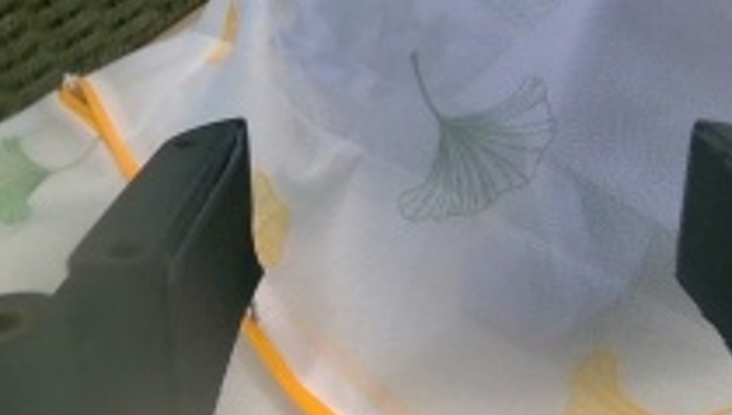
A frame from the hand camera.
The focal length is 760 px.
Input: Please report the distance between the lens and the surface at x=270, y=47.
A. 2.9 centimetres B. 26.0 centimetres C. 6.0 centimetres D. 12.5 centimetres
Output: B. 26.0 centimetres
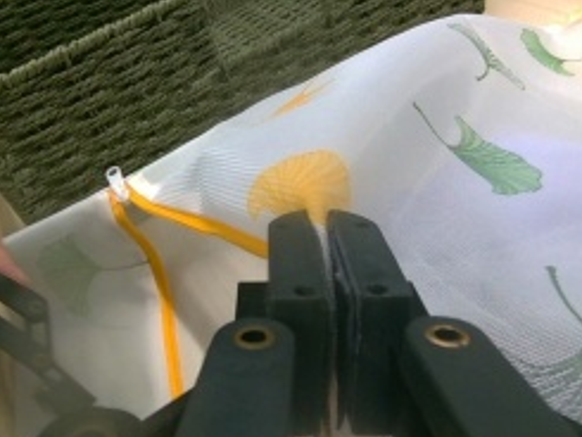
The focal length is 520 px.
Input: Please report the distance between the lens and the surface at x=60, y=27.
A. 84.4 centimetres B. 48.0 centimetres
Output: B. 48.0 centimetres
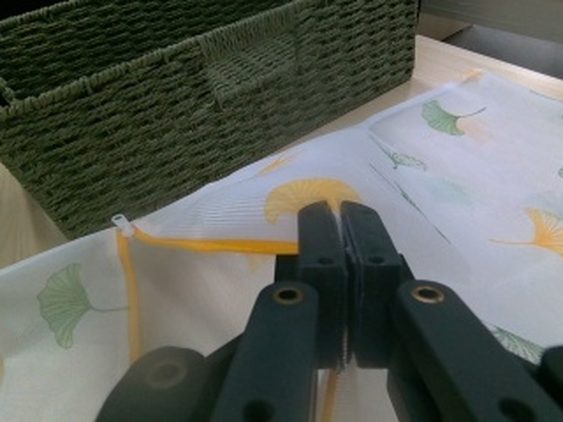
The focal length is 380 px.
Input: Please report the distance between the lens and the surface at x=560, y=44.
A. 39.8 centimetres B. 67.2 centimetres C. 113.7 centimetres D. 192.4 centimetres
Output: C. 113.7 centimetres
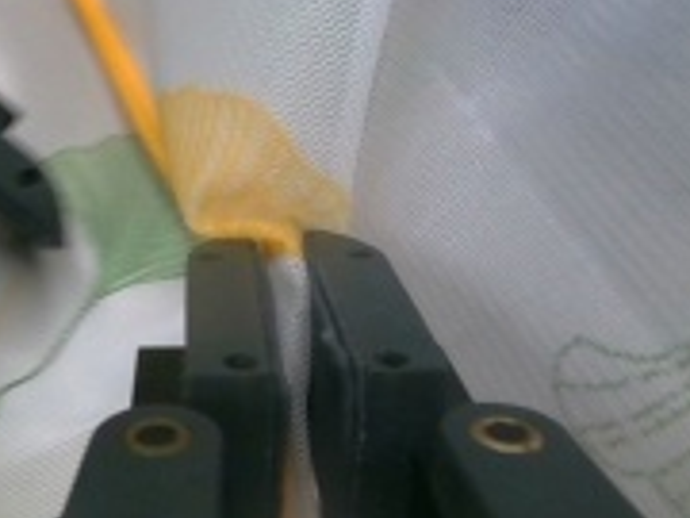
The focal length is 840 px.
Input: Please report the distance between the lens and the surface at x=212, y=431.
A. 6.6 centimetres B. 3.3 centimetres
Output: A. 6.6 centimetres
